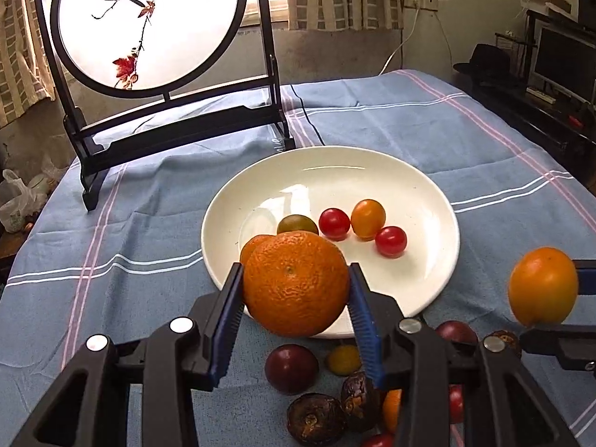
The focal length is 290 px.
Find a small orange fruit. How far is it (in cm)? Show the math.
Position in the image: (294, 273)
Endpoints: (243, 284), (348, 284)
Size in pixels = 348 - 243 = 105 px
Real size ≈ 4.0 cm
Depth = focal length × real size / size in pixels = 290 × 4.0 / 105 = 11.0 cm
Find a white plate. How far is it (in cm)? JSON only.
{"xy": [308, 180], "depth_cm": 36.4}
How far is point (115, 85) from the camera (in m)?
0.351
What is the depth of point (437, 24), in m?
1.029
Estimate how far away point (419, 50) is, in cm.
107.9
